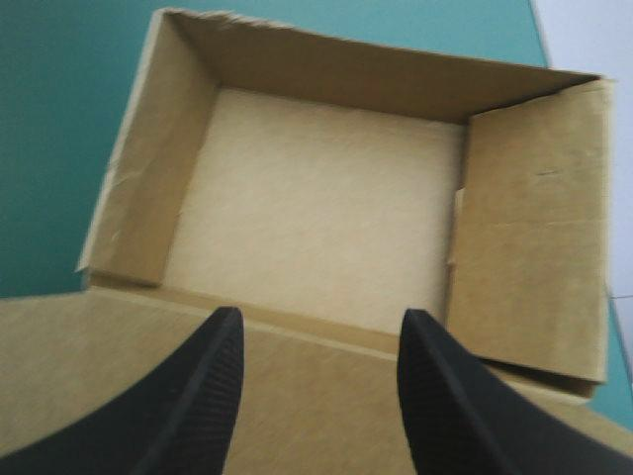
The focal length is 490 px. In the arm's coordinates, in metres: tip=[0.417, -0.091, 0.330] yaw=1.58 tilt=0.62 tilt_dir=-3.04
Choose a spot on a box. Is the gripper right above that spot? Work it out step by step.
Box: pixel (316, 208)
Going straight down, the gripper lands at: (336, 342)
Gap right in the picture ≈ -0.016 m
Gap up in the picture ≈ 0.102 m
Picture right, in the arm's axes = (cos(yaw), sin(yaw)) = (cos(1.58), sin(1.58)) = (-0.009, 1.000)
Picture up, in the arm's axes = (-sin(yaw), cos(yaw)) = (-1.000, -0.009)
Move = gap right × picture right + gap up × picture up = -0.016 × (-0.009, 1.000) + 0.102 × (-1.000, -0.009) = (-0.102, -0.017) m
Goal = tip + move = (0.417, -0.091) + (-0.102, -0.017) = (0.315, -0.108) m
Length of the move = √((-0.102)² + (-0.017)²) = 0.103 m
Lined up (within 0.02 m)? 0.103 ≥ 0.02, so no
